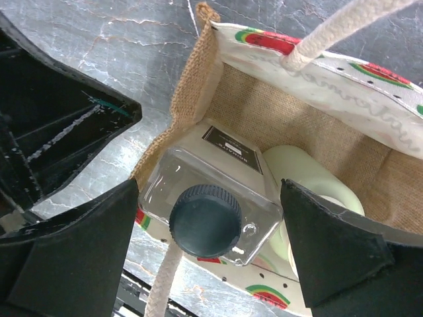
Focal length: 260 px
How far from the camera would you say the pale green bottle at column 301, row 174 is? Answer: ~181 mm.
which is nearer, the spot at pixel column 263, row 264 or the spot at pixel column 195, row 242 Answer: The spot at pixel column 195, row 242.
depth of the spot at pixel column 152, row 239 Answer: ~333 mm.
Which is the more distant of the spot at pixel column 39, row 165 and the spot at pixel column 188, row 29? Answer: The spot at pixel column 188, row 29.
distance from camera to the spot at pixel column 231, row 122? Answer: ~286 mm.
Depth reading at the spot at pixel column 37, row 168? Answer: ~115 mm.
